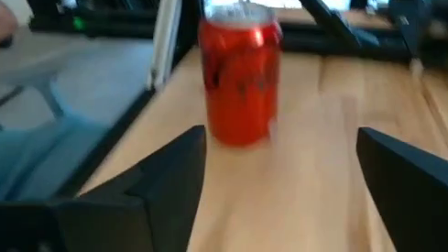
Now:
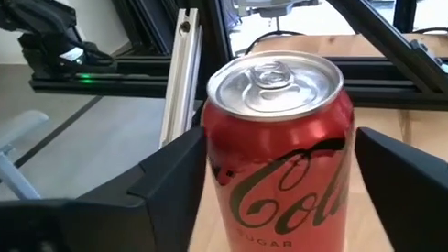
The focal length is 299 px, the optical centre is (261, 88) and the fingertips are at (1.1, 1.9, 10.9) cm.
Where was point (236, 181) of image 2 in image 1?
[217, 64]
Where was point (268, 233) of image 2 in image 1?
[231, 92]
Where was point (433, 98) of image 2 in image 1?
[343, 49]
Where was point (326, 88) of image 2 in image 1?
[267, 18]
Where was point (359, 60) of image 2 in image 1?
[300, 25]
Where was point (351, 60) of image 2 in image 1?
[295, 24]
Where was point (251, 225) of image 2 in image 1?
[222, 88]
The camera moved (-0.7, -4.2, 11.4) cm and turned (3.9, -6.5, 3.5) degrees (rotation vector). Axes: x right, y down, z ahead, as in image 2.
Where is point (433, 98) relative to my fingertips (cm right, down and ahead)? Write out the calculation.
Same point in image 1: (343, 49)
Lens distortion: small
Corrected for the turn = (343, 49) rotated by (-3.9, 6.5, -3.5) degrees = (378, 62)
Disparity in x = 378 - 433 = -55 px
Pixels from centre = 378 - 261 = 117 px
Depth = (focal length × move right - pixels from centre × move ahead) / disparity = (299 × (-0.7) - 117 × 11.4) / (-55) = (-209.3 - 1333.8) / (-55) = -1543.1 / (-55) = 28.1 cm
Right of the camera ≈ 16.4 cm
Down from the camera ≈ 0.9 cm
From the fingertips = (right, down, depth) - fingertips = (16.4, 0.9, 28.1) - (1.1, 1.9, 10.9) = (15.3, -1.0, 17.2) cm
Would closing now pinch that exact spot? no
